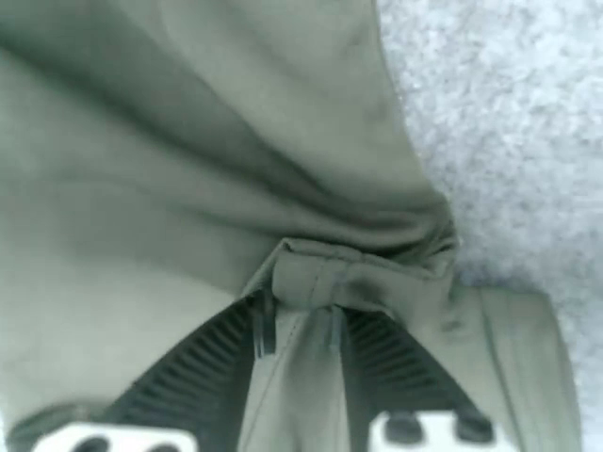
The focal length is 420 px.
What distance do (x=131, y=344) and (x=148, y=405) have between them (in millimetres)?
64

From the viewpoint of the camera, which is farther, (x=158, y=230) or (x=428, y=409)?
(x=158, y=230)

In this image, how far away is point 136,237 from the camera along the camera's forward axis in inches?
5.38

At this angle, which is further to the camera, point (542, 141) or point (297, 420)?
point (297, 420)

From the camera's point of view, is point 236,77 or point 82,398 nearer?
point 236,77

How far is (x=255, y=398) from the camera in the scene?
0.147m

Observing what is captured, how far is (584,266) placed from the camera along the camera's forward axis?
0.127 m

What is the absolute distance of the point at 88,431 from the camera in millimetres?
80

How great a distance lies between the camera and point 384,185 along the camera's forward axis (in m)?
0.124

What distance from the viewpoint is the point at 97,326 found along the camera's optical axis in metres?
0.149

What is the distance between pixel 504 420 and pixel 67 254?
0.157 m

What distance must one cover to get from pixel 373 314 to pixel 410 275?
0.056ft

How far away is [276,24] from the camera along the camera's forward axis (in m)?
0.113

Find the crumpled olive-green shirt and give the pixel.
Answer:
(189, 188)

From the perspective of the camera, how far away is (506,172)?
0.118 metres

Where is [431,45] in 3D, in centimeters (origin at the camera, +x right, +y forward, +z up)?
(3.3, 10.7, 4.5)

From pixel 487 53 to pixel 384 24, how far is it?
0.027m

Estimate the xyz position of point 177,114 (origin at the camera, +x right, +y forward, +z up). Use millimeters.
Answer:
(-36, 124, 33)
